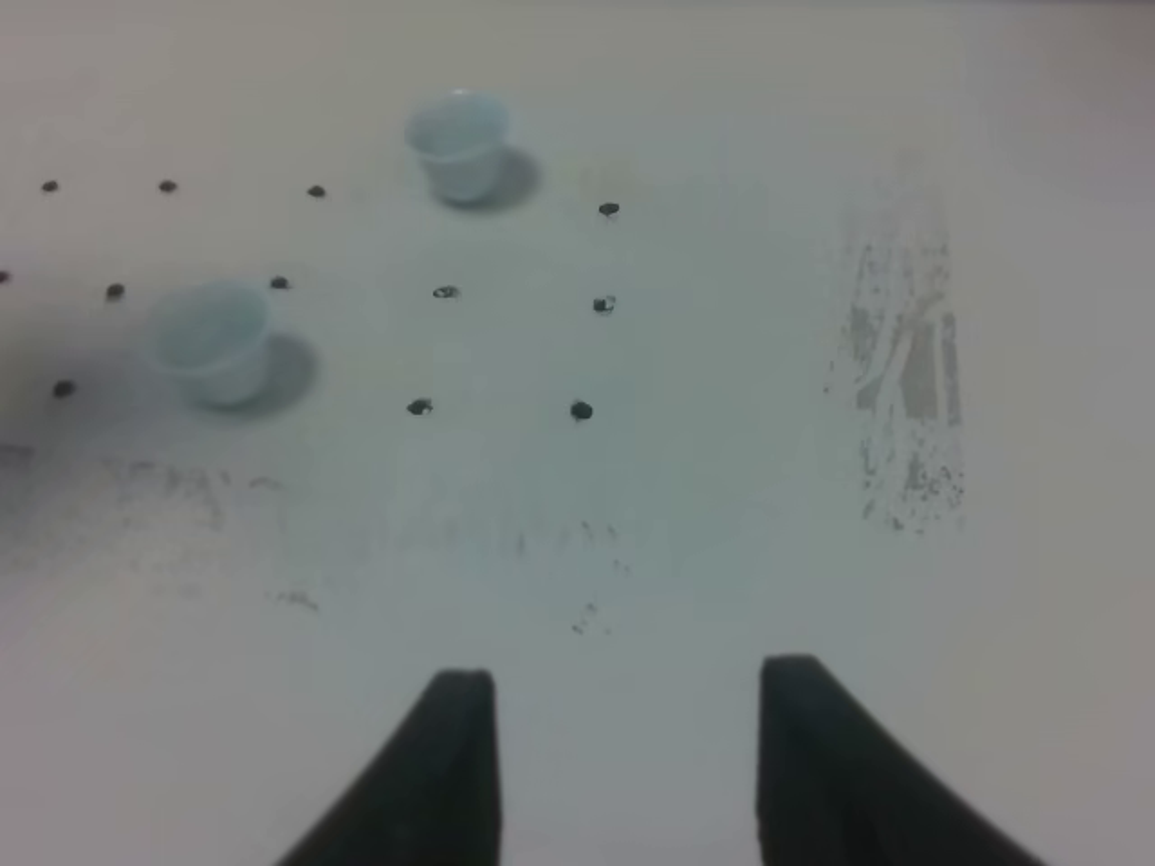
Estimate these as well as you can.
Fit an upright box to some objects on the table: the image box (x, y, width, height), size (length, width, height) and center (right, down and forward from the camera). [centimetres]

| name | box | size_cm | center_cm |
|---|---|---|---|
| light blue cup | [144, 281, 127, 127] | [5.1, 4.6, 4.1] | [-15.7, -3.3, 48.2] |

